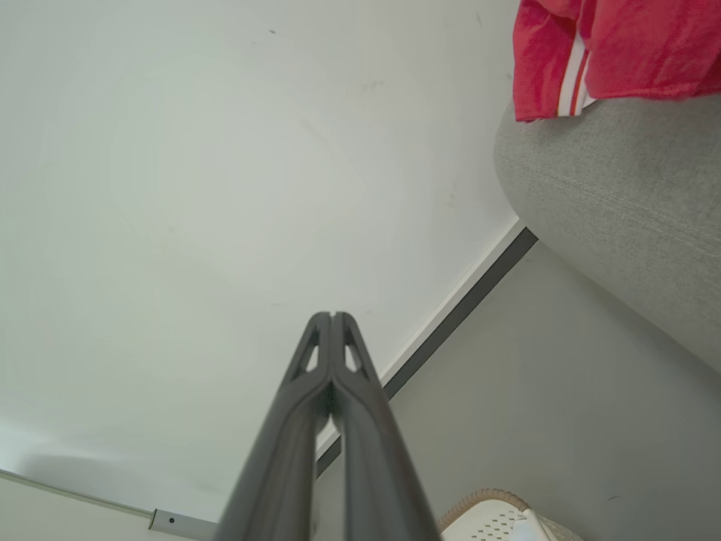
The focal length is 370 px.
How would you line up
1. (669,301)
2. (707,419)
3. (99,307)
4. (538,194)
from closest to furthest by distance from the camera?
(669,301), (538,194), (707,419), (99,307)

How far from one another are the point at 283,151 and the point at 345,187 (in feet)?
0.394

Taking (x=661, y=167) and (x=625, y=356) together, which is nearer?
(x=661, y=167)

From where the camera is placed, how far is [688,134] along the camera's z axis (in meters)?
0.212

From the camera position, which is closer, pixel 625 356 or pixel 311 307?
pixel 625 356

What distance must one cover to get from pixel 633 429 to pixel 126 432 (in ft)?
3.398

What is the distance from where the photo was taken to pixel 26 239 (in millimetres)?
615

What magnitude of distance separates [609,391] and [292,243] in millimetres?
551

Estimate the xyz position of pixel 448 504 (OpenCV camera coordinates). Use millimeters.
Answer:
(155, 413, 628)

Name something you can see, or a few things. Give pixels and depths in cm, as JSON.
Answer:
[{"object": "clothing", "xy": [639, 45], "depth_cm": 17.2}, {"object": "sofa", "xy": [670, 224], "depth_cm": 21.8}]

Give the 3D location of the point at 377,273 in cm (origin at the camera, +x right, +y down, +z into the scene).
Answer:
(2.9, 0.7, 74.7)

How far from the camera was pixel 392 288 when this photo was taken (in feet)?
2.518

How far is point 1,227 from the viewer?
0.599m

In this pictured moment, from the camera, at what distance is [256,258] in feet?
2.285

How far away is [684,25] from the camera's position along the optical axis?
161 mm

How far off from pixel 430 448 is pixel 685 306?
1.998ft

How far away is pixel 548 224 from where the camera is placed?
1.178 feet

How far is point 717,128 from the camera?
19.7 centimetres
